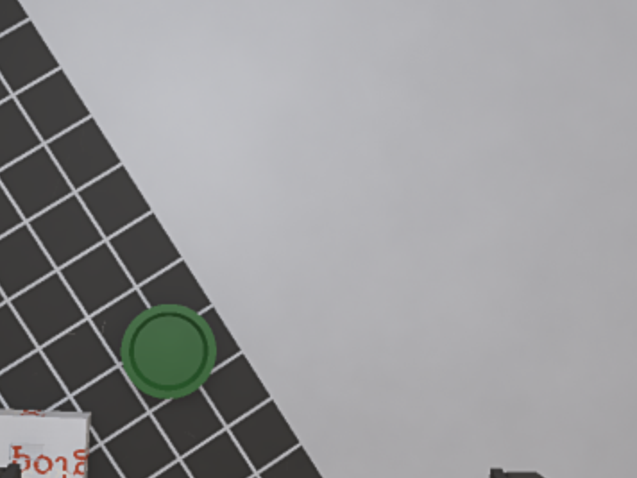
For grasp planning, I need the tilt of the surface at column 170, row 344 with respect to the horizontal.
0°

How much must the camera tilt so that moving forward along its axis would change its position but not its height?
79°

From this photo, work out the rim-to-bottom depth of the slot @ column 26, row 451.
0.4 centimetres

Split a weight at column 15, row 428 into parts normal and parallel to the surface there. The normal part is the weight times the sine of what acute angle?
90°

